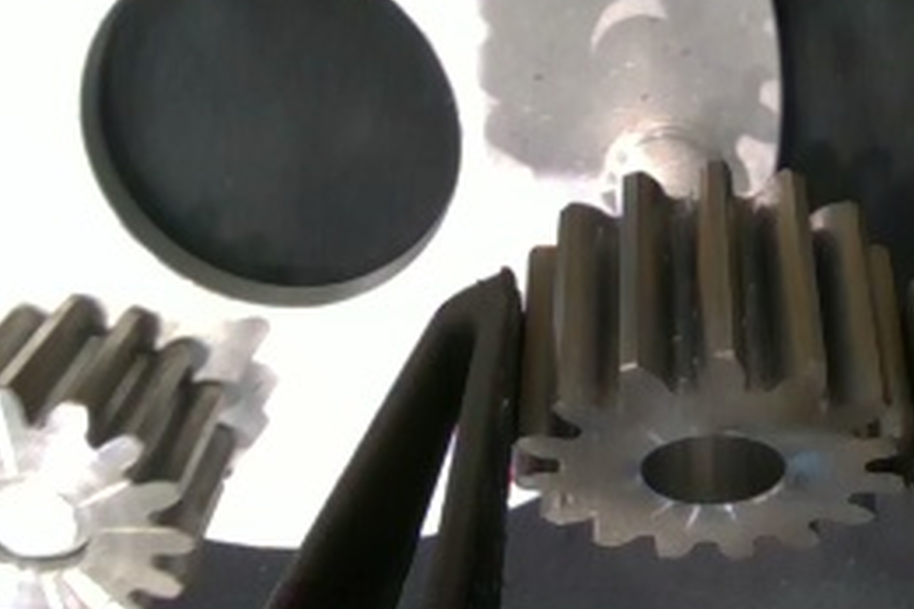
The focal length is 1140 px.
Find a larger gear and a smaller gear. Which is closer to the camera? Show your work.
Larger gear: at (719, 365), depth: about 10.3 cm
Smaller gear: at (64, 442), depth: about 14.0 cm
Compare the depths: 10.3 < 14.0
Answer: larger gear
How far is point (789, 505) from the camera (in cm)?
12.4
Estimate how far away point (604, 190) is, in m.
0.160
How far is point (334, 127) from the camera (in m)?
0.159
